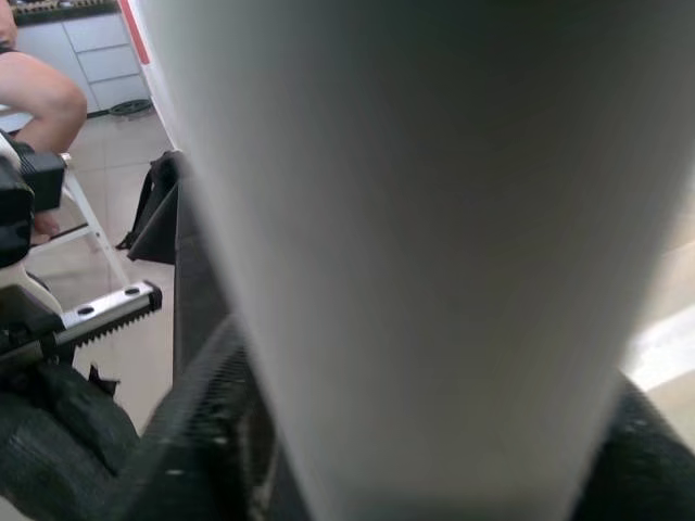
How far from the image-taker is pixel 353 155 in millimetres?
40

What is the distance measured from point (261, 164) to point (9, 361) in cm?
16.3

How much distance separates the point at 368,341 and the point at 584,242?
0.081 feet

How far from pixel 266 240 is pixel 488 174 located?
25mm

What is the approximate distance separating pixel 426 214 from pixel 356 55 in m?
0.015

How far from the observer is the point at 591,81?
37 millimetres

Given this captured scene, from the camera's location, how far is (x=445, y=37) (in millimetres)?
35

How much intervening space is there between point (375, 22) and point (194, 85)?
0.082ft

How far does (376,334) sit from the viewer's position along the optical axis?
0.049 m

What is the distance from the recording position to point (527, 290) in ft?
0.148

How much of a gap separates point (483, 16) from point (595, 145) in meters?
0.016

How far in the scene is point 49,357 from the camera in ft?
0.530

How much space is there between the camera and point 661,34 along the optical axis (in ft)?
0.121

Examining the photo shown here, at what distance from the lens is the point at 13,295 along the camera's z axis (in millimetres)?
160

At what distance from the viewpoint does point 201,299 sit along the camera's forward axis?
0.350 metres

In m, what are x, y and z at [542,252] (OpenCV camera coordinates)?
(0.019, 0.000, 0.043)

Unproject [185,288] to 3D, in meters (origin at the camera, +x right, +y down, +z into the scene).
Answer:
(-0.135, 0.027, 0.364)

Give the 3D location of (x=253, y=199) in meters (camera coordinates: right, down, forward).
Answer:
(-0.011, -0.006, 0.050)
